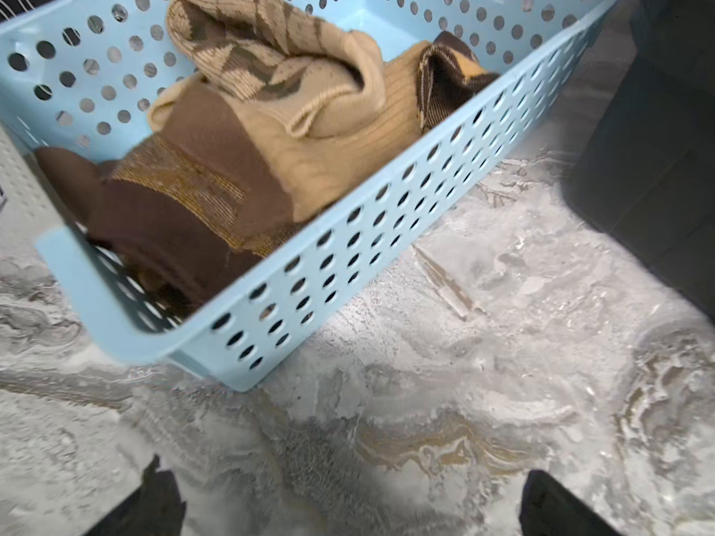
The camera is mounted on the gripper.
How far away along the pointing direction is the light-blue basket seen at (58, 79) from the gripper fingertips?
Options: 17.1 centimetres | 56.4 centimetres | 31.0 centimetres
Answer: 17.1 centimetres
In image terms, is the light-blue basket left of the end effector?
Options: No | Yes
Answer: Yes
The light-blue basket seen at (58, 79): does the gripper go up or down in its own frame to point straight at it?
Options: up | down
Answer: up
